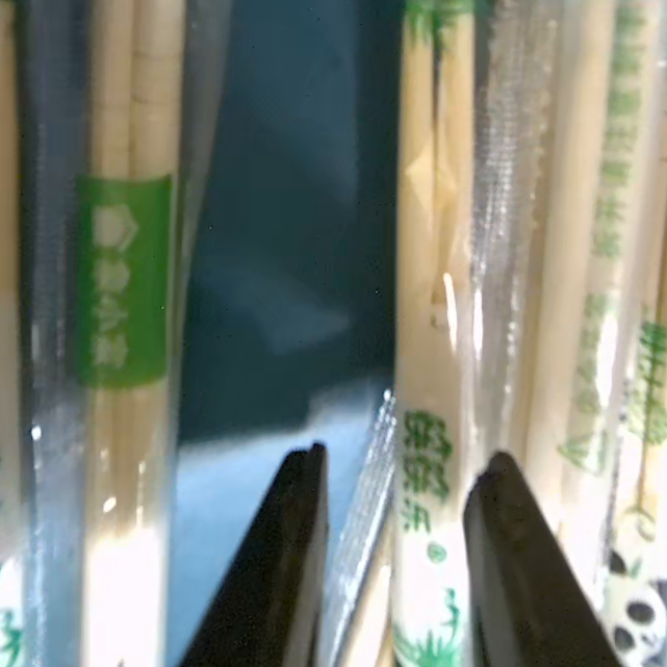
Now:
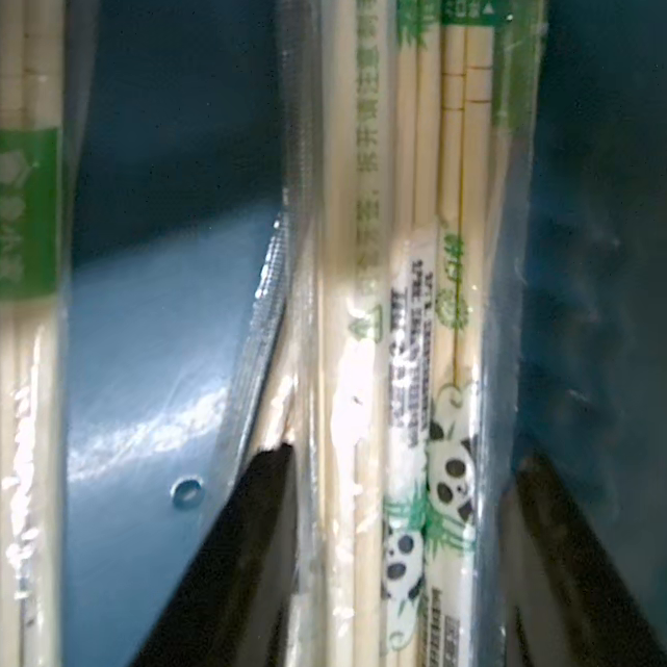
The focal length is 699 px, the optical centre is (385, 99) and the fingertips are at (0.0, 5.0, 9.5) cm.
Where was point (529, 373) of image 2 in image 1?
out of view
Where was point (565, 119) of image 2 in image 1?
out of view
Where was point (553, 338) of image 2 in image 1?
out of view
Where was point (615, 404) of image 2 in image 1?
out of view
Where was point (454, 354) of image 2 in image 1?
[644, 474]
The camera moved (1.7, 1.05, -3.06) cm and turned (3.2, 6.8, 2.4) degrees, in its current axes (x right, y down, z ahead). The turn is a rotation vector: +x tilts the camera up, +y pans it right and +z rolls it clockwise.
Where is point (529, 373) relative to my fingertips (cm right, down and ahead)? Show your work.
Match in image 1: out of view, so can't triangulate
Depth by eye: about 14.5 cm
Right of the camera: about 3.0 cm
Down from the camera: about 5.3 cm
Offset = (right, down, depth) - fingertips = (3.0, 5.3, 14.5) - (0.0, 5.0, 9.5) = (3.0, 0.3, 5.0) cm
Is that point where the fingertips would close? no
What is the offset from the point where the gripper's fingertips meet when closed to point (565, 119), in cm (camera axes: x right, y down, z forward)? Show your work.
Match in image 1: out of view, so can't triangulate
Depth by eye: about 13.6 cm
Right of the camera = (x - centre x) * depth / focal length = (565 - 385) * 13.6 / 699 = 3.5 cm
Down from the camera = (y - centre y) * depth / focal length = (119 - 99) * 13.6 / 699 = 0.4 cm
Offset = (right, down, depth) - fingertips = (3.5, 0.4, 13.6) - (0.0, 5.0, 9.5) = (3.5, -4.6, 4.1) cm
Is that point where the fingertips would close? no
